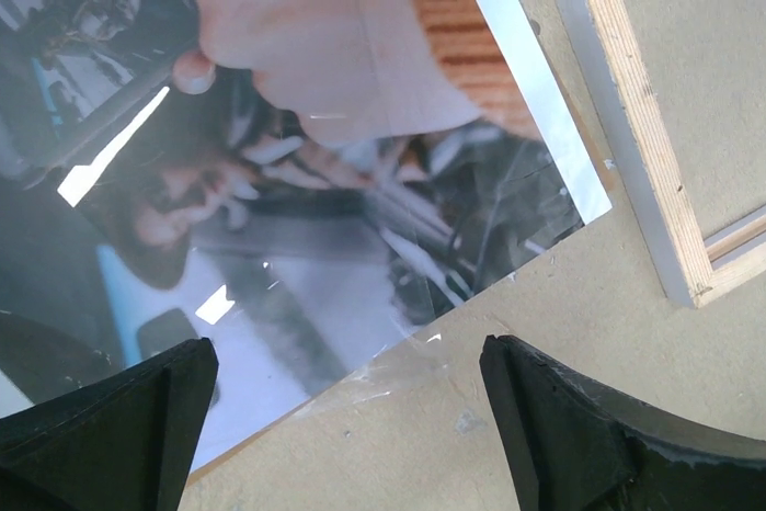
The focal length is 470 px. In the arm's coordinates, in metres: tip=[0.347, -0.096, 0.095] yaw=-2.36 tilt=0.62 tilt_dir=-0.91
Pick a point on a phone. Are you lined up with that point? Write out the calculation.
Phone: at (38, 71)
Spot straight below the gripper: (344, 285)
Error right in the image ≈ -0.121 m
Error up in the image ≈ 0.091 m
Image right, in the arm's axes = (cos(yaw), sin(yaw)) = (cos(-2.36), sin(-2.36)) = (-0.710, -0.704)
Image up, in the arm's axes = (-sin(yaw), cos(yaw)) = (0.704, -0.710)
Move = error right × image right + error up × image up = -0.121 × (-0.710, -0.704) + 0.091 × (0.704, -0.710) = (0.150, 0.021) m
New position = tip + move = (0.347, -0.096) + (0.150, 0.021) = (0.497, -0.075) m
Length of the move = √(0.150² + 0.021²) = 0.151 m
Lined up (within 0.02 m)? 0.151 ≥ 0.02, so no
